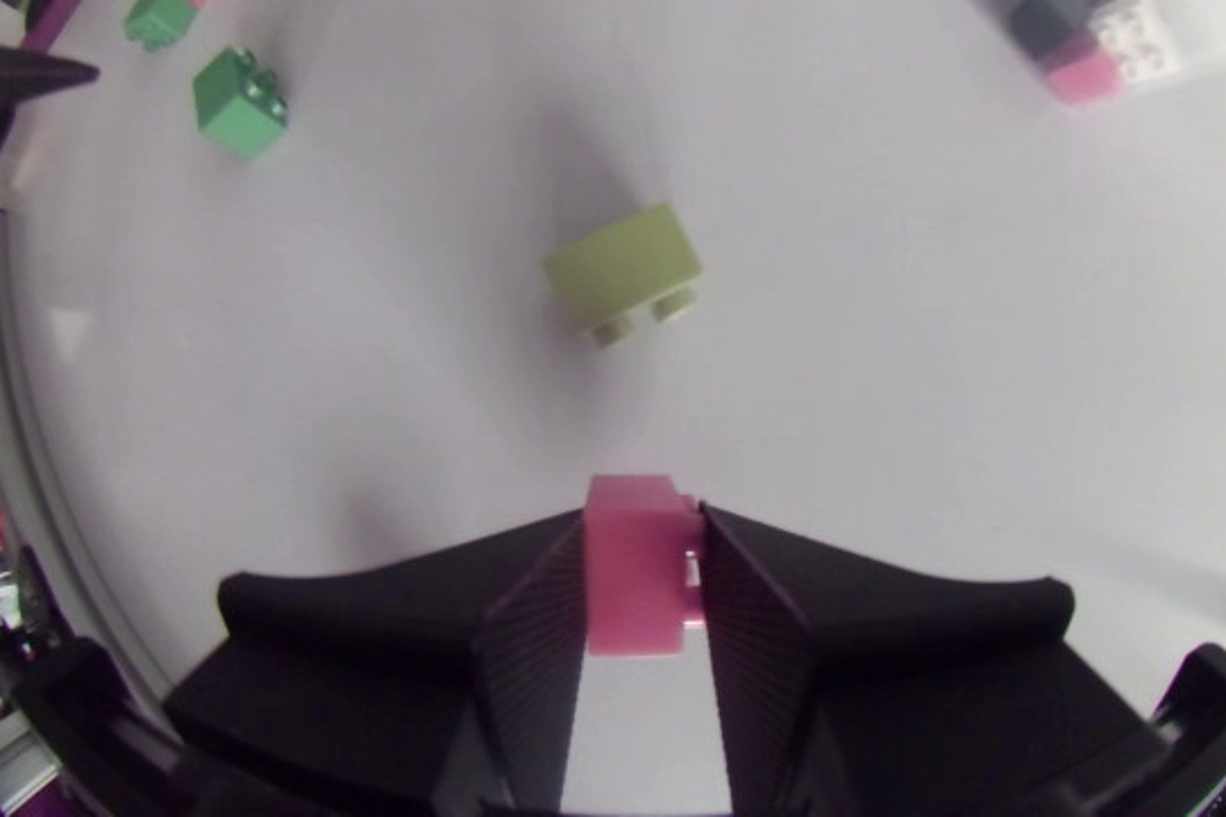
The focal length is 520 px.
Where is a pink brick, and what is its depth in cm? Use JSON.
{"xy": [634, 595], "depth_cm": 9.4}
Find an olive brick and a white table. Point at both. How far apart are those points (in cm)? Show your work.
Olive brick: at (625, 273), depth ≈ 10.9 cm
White table: at (970, 341), depth ≈ 14.6 cm
Gap in the image plane ≈ 11.0 cm
Depth gap = 14.6 - 10.9 = 3.7 cm
Total distance = √(gap in the image plane² + depth gap²) = √(11.0² + 3.7²) = 11.6 cm
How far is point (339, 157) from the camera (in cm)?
13.5
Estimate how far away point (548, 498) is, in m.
0.140
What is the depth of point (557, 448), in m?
0.140
